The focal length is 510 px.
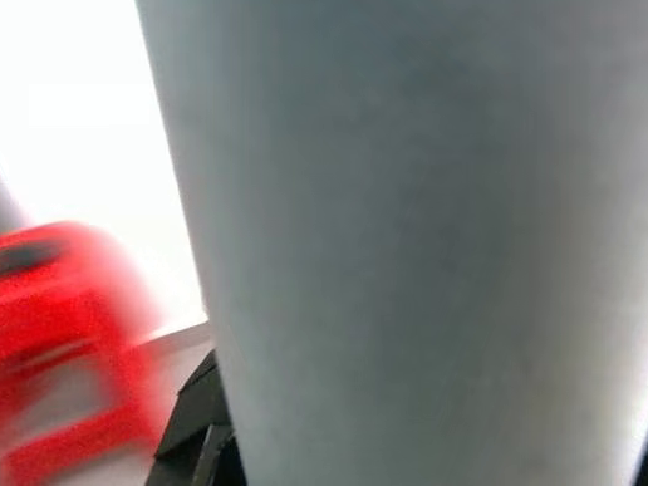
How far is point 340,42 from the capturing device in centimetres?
3.9

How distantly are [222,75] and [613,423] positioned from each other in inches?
2.36

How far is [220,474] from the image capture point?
2.55 inches

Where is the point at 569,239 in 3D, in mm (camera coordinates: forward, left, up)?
(45, -22, 0)

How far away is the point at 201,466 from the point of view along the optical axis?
64 mm

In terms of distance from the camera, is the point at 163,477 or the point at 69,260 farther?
the point at 69,260

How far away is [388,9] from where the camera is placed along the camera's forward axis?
0.123 feet

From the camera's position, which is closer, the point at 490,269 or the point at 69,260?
the point at 490,269

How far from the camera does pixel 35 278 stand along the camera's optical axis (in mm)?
849

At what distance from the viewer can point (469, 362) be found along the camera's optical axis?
0.050 metres

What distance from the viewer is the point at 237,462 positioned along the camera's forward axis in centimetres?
6.9

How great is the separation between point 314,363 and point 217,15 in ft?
0.112

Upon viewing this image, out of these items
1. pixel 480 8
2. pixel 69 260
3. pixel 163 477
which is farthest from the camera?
pixel 69 260

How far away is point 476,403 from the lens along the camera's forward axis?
0.175 ft

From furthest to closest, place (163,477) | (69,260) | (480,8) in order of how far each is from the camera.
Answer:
(69,260)
(163,477)
(480,8)

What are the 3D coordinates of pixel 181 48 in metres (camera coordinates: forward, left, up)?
(0.044, 0.013, 0.017)

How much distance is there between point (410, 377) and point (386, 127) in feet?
0.083

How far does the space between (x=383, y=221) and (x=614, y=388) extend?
0.120 ft

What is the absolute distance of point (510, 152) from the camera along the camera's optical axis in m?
0.041

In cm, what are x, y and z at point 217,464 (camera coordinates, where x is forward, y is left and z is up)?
(6.5, 1.3, -2.7)

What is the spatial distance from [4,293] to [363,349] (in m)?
0.938

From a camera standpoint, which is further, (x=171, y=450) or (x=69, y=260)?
(x=69, y=260)
